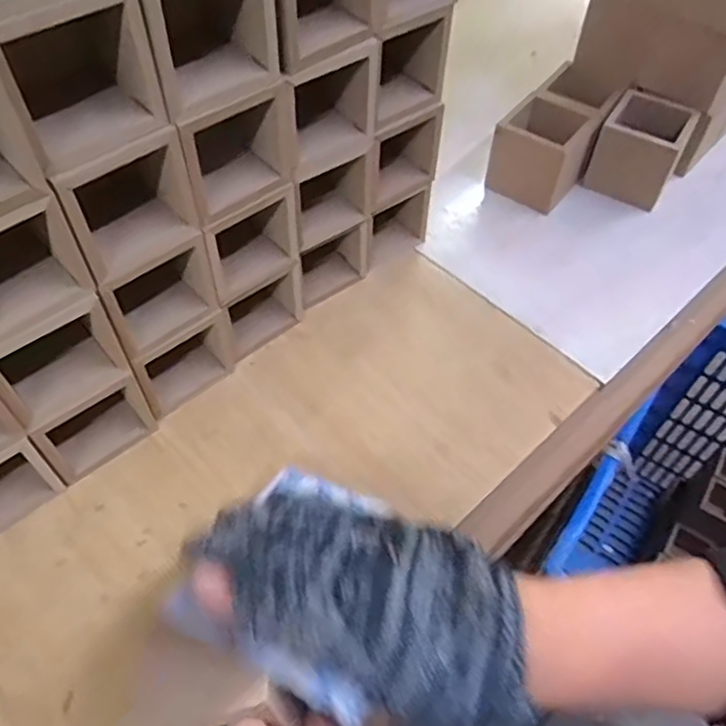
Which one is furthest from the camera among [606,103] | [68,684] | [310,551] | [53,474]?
[606,103]

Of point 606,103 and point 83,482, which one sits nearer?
point 83,482

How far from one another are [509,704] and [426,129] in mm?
348

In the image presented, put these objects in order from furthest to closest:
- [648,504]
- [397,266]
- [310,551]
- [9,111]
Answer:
[648,504] → [397,266] → [310,551] → [9,111]

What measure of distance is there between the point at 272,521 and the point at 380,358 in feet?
0.581

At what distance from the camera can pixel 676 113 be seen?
0.517m

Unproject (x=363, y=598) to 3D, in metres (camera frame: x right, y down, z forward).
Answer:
(0.000, 0.093, 0.255)

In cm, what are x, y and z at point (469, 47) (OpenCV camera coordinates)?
(11.9, -35.2, 71.6)

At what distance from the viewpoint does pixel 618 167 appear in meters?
0.519

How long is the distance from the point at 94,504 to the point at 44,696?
0.327ft

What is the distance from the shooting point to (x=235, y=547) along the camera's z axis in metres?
0.270

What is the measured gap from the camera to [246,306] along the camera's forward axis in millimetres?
444

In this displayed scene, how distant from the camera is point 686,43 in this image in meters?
0.483

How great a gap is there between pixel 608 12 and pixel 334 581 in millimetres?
496

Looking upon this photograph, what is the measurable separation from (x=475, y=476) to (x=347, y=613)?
0.161 metres

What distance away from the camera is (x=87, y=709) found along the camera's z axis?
31.2 cm

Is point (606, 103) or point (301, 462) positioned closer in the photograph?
point (301, 462)

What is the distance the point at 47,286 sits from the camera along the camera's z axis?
0.999ft

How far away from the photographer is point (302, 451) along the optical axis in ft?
1.301

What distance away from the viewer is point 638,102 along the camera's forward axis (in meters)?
0.534

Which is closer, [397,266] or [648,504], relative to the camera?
[397,266]

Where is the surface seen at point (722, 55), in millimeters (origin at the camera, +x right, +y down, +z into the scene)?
(263, -225, 470)
